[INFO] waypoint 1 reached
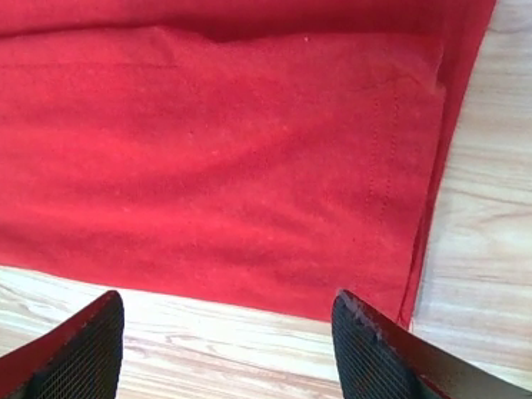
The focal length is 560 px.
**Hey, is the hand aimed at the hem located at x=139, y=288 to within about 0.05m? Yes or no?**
no

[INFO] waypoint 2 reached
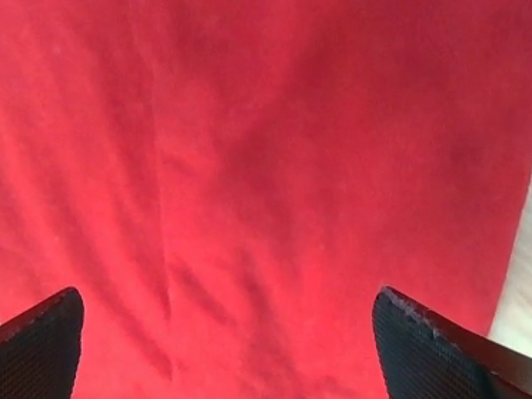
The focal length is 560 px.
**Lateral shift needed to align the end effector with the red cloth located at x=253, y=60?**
0.008m to the right or so.

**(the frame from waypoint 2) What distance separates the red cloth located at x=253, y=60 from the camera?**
Looks like 0.174m.

